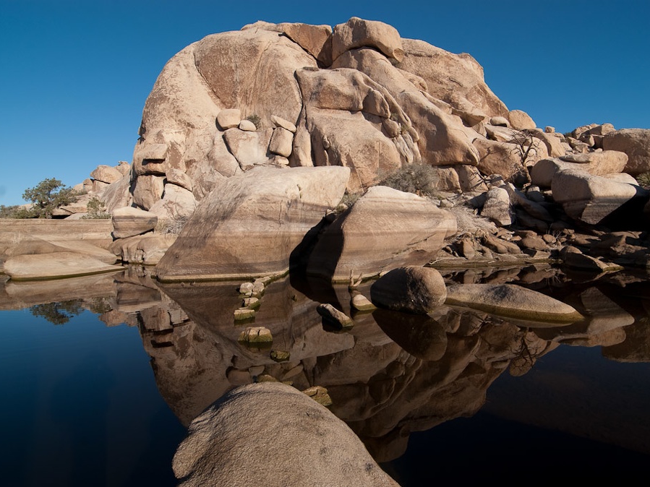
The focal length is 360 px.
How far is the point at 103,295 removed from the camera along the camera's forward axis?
33.1 feet

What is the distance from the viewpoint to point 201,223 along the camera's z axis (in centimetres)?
1155

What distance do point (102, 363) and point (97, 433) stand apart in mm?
2187

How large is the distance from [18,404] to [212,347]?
2.33m

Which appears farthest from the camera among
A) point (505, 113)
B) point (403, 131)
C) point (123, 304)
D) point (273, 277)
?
point (505, 113)

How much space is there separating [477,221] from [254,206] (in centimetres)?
1149

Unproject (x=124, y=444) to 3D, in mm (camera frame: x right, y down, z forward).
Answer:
(-1850, 1857, 3399)

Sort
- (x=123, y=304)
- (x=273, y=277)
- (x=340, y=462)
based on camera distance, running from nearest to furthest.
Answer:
(x=340, y=462) < (x=123, y=304) < (x=273, y=277)

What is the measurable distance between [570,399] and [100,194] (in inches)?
1365

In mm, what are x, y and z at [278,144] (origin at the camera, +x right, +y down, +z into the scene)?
(-2988, -6373, 23186)

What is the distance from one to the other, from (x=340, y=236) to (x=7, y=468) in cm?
823

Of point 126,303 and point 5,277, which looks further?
point 5,277

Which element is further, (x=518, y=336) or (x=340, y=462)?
(x=518, y=336)

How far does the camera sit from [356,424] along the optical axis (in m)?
3.48

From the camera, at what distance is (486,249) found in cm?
1444

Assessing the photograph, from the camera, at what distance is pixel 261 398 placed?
2934 millimetres

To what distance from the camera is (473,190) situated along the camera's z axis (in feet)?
69.6

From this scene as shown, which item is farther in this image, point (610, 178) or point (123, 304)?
point (610, 178)

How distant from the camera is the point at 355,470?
2276mm

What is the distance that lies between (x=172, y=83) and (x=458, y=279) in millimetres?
23916

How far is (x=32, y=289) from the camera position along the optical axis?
11.2 meters

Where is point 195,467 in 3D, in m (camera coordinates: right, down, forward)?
(-0.81, 1.41, 2.29)

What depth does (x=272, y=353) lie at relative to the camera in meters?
5.24
